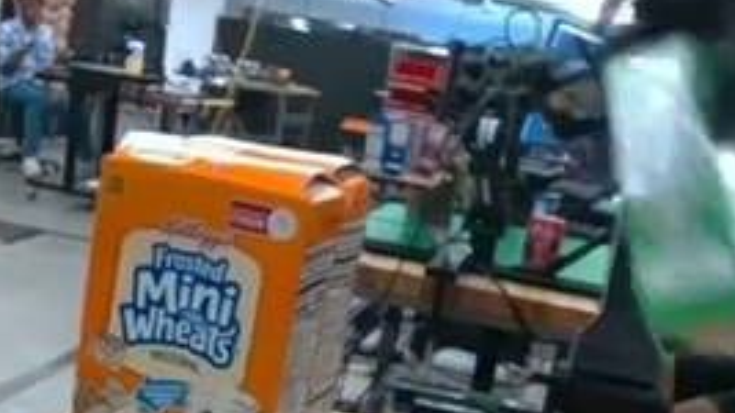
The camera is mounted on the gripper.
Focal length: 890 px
does the camera sit more than 50 centimetres from the spot at (254, 315)
(yes/no) no
How far is it from the spot at (144, 75) over to the spot at (595, 260)? 360 centimetres
Tell me the distance between the spot at (323, 81) and the spot at (287, 119). 28 centimetres
How far is the spot at (499, 221) from where the picture was taken? 193 centimetres
the depth at the spot at (144, 75)? 491 centimetres
What distance is the spot at (323, 81) from the camera at? 483 centimetres
Checking: how far is the spot at (595, 260) from my camera right now? 181 centimetres
